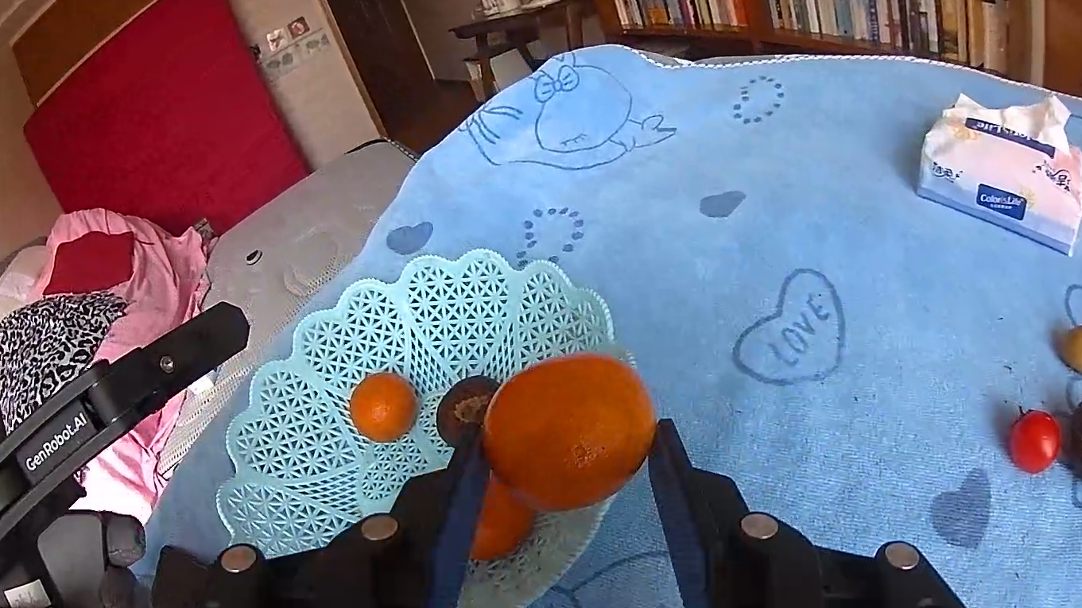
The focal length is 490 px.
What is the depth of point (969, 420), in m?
0.17
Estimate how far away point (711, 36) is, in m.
1.44
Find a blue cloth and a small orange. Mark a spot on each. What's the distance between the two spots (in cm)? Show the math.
Blue cloth: pixel (840, 342), depth ≈ 22.4 cm
Small orange: pixel (571, 424), depth ≈ 10.3 cm
Difference in the image plane ≈ 13.9 cm
Depth difference = 22.4 - 10.3 = 12.1 cm
Straight-line distance = sqrt(difference in the image plane^2 + depth difference^2) = sqrt(13.9^2 + 12.1^2) = 18.4 cm
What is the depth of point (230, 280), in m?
1.52
